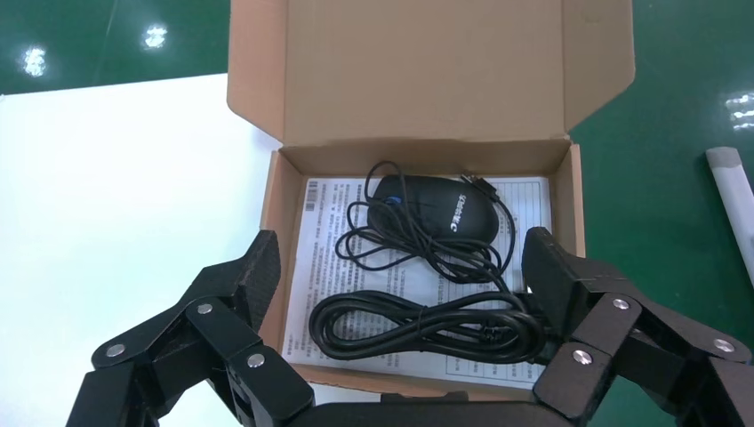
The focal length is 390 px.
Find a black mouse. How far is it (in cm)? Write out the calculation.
Pixel: (432, 209)
Opposite edges: (376, 200), (497, 216)
Size in pixels = √((497 - 376)² + (216 - 200)²) = 122 px
Actual size ≈ 9.3 cm
Depth = focal length × actual size / size in pixels = 390 × 9.3 / 122 = 29.7 cm
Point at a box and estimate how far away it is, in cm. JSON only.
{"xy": [427, 90], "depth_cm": 29.1}
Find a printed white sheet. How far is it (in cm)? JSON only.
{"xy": [324, 266], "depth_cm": 33.0}
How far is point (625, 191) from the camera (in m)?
0.87
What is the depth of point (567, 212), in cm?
25.8
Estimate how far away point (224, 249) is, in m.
0.38
